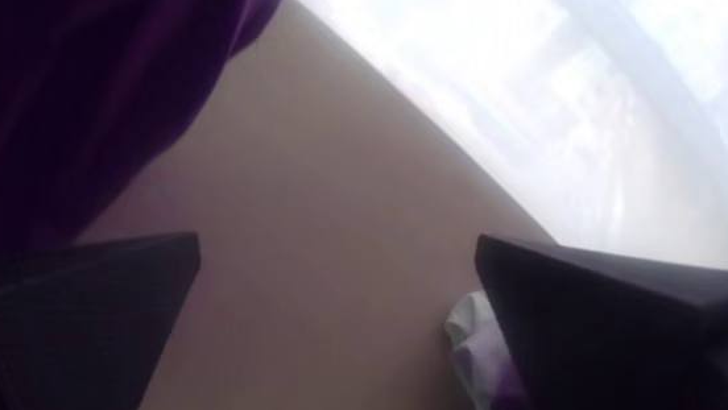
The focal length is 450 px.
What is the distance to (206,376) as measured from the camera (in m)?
0.323

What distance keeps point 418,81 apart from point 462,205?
11.20 inches

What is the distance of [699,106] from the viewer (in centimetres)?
52.8

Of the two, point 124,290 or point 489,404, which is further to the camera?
point 489,404

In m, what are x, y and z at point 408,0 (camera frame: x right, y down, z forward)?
(0.075, -0.329, 0.682)

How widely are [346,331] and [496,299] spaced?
0.309 meters

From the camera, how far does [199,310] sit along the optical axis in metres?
0.340

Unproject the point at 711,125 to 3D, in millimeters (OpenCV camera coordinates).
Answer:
(530, -92, 532)

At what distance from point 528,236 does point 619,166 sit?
267mm

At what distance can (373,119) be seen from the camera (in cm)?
49.8

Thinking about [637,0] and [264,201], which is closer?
[264,201]

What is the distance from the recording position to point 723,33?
439mm

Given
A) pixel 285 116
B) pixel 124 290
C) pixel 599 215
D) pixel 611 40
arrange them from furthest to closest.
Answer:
pixel 599 215 → pixel 611 40 → pixel 285 116 → pixel 124 290

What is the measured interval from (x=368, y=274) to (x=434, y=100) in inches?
16.18

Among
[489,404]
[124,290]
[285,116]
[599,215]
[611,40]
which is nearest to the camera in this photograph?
[124,290]

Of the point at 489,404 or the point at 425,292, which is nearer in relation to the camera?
the point at 489,404

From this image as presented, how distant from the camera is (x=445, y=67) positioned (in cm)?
73.1

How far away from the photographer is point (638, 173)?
659 mm

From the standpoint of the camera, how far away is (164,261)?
0.291 feet

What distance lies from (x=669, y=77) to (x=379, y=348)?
0.541 m

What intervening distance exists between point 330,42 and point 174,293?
46.6 centimetres

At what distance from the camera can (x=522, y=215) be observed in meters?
0.561

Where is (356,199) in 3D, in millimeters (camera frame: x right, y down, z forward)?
(-7, -5, 449)
